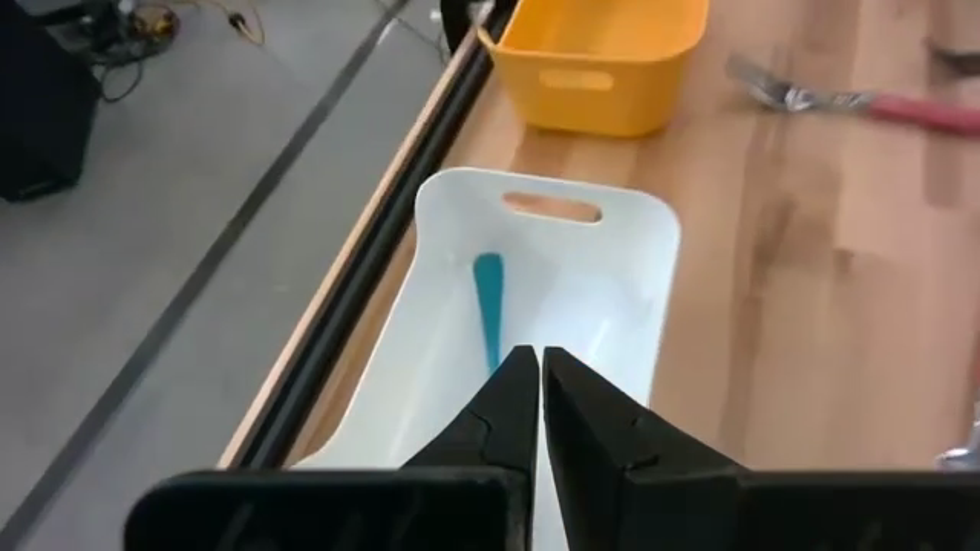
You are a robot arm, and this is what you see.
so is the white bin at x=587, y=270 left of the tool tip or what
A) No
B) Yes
A)

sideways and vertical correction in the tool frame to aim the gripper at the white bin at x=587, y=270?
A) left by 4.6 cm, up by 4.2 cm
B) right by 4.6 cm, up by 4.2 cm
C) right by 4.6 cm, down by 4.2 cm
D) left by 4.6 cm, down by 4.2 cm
C)

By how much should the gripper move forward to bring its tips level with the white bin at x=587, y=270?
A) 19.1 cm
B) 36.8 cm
A)

